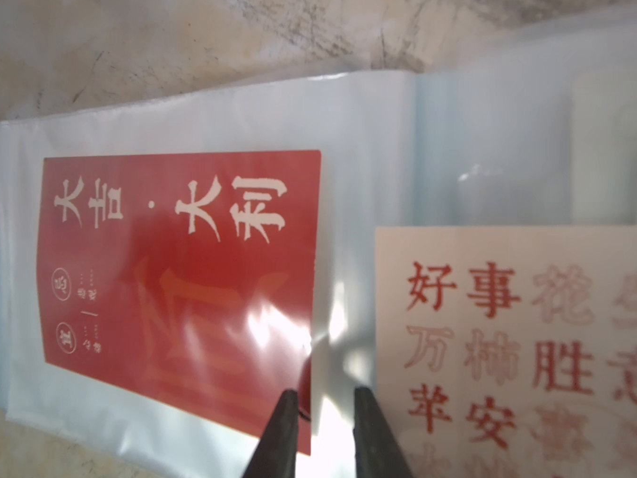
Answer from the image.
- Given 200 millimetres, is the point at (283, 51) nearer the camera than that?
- Yep
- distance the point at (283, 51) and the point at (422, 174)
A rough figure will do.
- Approx. 67 millimetres
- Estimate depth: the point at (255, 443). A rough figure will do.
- Approx. 122 millimetres
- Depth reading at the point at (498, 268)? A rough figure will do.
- Approx. 76 millimetres
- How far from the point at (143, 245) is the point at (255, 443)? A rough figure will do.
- Approx. 84 millimetres
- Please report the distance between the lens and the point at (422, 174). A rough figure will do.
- Approx. 102 millimetres
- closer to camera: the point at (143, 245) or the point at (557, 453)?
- The point at (557, 453)
